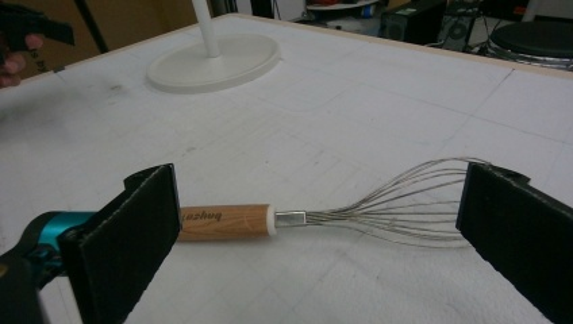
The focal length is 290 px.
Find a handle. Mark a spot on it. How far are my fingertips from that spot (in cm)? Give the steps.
Where the fingertips would meet: pixel (309, 184), depth ≈ 11.2 cm
Handle: pixel (243, 220), depth ≈ 18.9 cm
Forward = object depth - fingertip depth = 18.9 - 11.2 = 7.7 cm
Right of the fingertips ≈ -3.6 cm
Down from the fingertips ≈ 2.9 cm
Distance = √(forward² + right² + down²) = √(7.7² + (-3.6)² + 2.9²) = 9.0 cm
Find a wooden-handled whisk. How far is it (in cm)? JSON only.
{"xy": [404, 213], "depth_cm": 19.8}
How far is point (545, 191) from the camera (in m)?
0.206
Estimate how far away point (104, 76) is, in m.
0.485
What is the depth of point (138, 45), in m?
0.620
